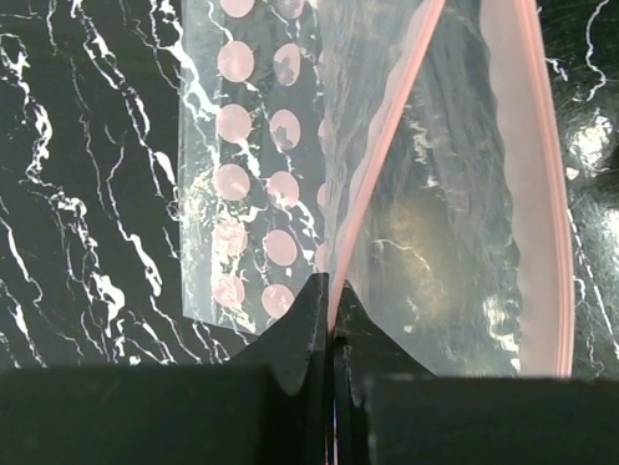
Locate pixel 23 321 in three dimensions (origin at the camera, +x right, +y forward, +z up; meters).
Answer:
(-0.272, 0.477, -0.084)

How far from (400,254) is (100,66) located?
0.865 ft

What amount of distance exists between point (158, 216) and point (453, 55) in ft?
0.796

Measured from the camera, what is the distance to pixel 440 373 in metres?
0.309

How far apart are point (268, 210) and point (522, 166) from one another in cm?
16.6

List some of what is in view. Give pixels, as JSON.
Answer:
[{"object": "zipper", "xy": [369, 171]}]

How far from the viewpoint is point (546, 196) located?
26.1cm

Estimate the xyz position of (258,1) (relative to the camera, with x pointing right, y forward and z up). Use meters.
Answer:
(-0.032, 0.307, 0.146)

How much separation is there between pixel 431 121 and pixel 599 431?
26.4cm

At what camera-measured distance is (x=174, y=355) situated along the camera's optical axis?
1.330 feet

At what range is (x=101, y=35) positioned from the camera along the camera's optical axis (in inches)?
14.31

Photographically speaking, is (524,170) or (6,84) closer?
(524,170)

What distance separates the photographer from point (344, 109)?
0.297m

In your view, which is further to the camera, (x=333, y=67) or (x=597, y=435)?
(x=333, y=67)

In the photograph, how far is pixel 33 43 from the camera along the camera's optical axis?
1.289 feet

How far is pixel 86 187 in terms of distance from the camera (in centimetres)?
40.4

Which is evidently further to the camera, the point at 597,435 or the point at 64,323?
the point at 64,323

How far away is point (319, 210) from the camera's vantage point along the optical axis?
32.1 cm
